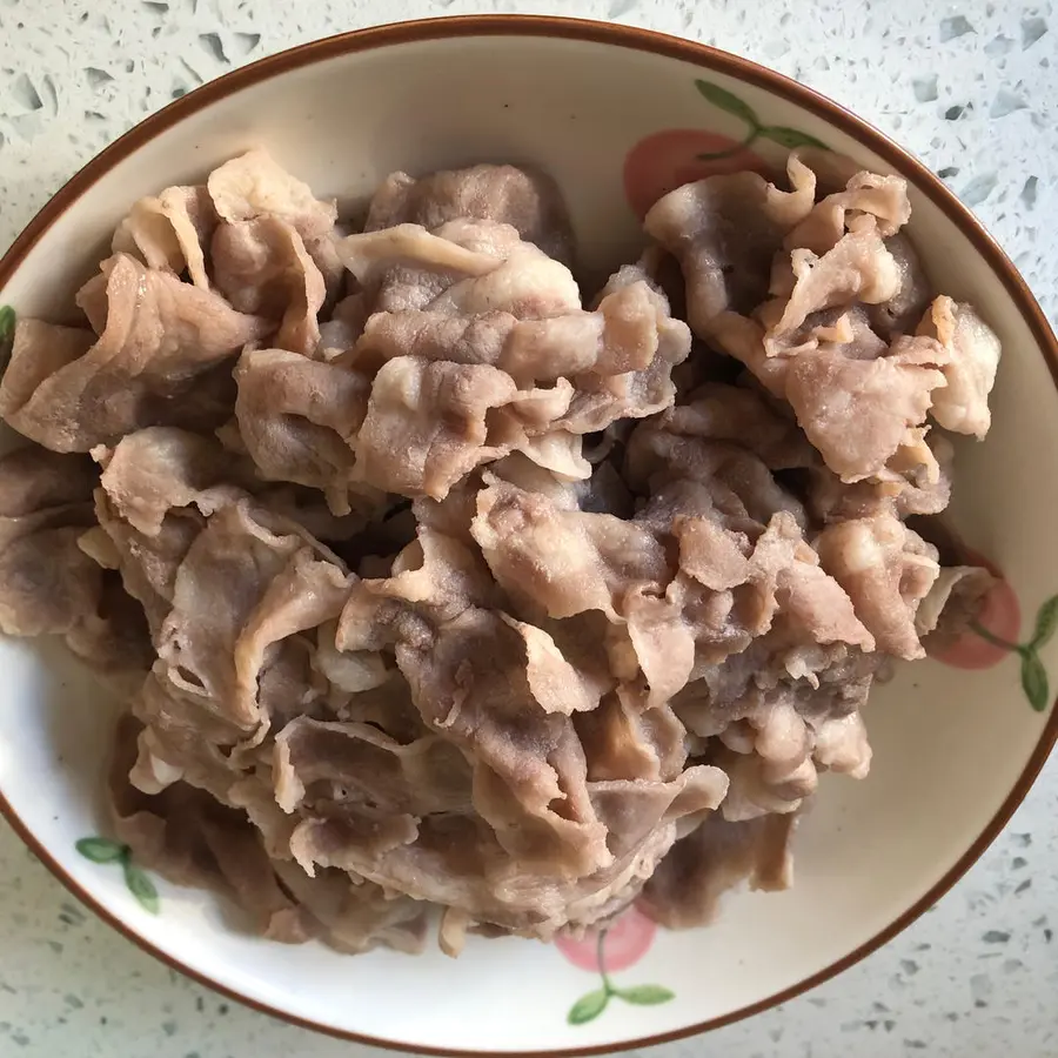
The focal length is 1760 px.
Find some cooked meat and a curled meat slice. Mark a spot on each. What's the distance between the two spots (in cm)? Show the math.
Cooked meat: pixel (477, 203), depth ≈ 33.0 cm
Curled meat slice: pixel (528, 337), depth ≈ 30.6 cm
Difference in the image plane ≈ 2.9 cm
Depth difference = 33.0 - 30.6 = 2.4 cm
Distance = sqrt(difference in the image plane^2 + depth difference^2) = sqrt(2.9^2 + 2.4^2) = 3.8 cm
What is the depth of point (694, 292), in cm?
33.0
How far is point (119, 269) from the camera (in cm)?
31.4
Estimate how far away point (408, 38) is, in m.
0.32
